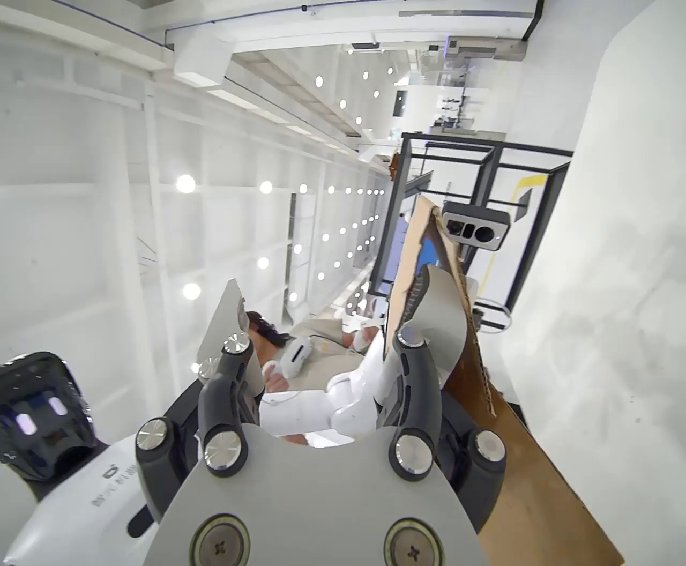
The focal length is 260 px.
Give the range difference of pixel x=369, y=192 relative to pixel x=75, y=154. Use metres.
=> Just about 4.06 m.
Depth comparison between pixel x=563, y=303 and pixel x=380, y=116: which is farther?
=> Pixel x=380, y=116 is further.
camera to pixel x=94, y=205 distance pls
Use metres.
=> It's about 2.81 m away.
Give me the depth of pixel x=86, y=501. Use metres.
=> Maybe 0.29 m.
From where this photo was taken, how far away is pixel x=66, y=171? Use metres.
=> I'd say 2.56 m.
